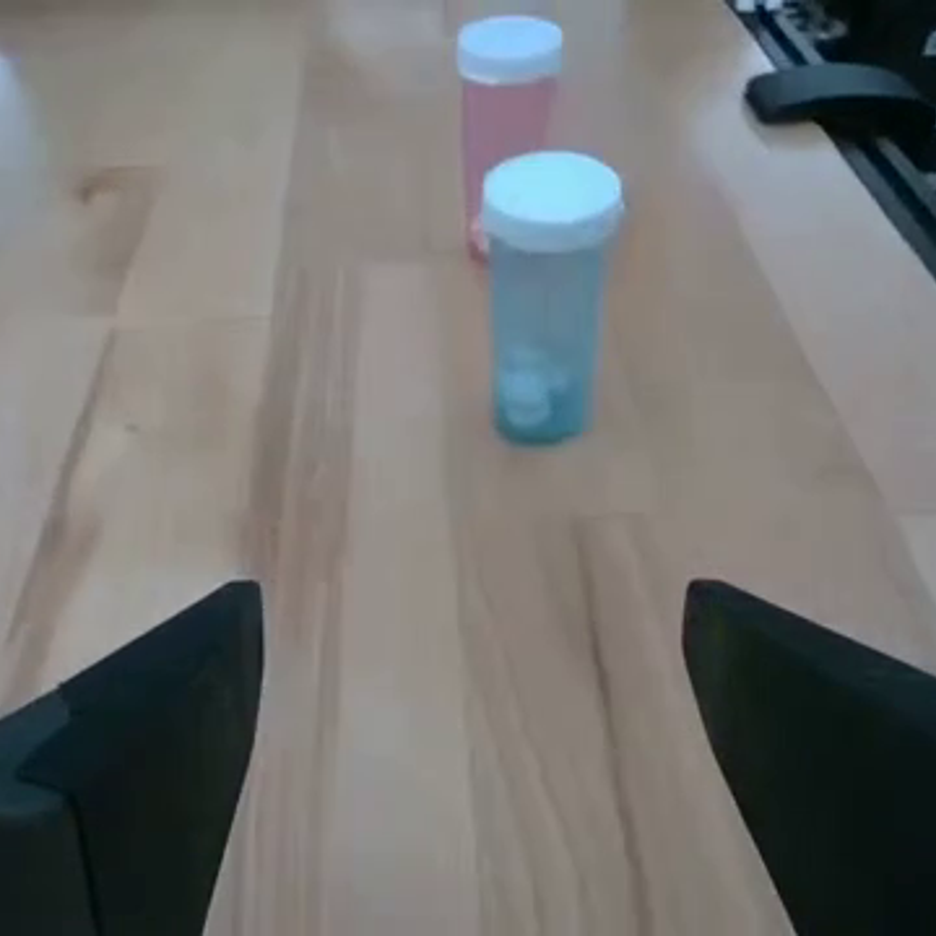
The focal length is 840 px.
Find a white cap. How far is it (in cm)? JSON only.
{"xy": [555, 206], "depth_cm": 15.6}
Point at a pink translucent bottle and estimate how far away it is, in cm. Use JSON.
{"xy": [508, 42], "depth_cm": 20.8}
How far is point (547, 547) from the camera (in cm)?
17.9
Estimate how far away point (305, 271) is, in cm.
25.4
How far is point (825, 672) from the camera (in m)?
0.077
